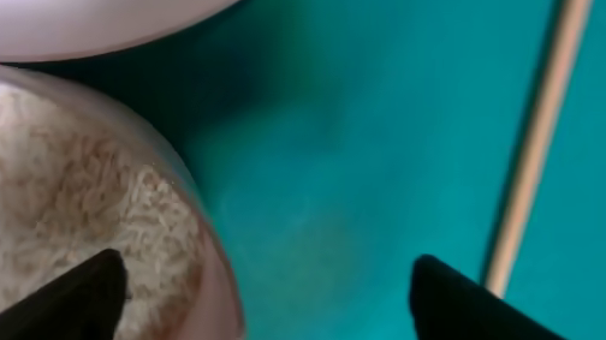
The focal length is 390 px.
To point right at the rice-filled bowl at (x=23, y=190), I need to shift 63 mm left and 14 mm up.
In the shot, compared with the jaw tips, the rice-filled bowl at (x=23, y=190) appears higher.
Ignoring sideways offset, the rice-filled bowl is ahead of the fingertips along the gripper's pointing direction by 13 mm.
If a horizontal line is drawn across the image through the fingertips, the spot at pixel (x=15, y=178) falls above it.
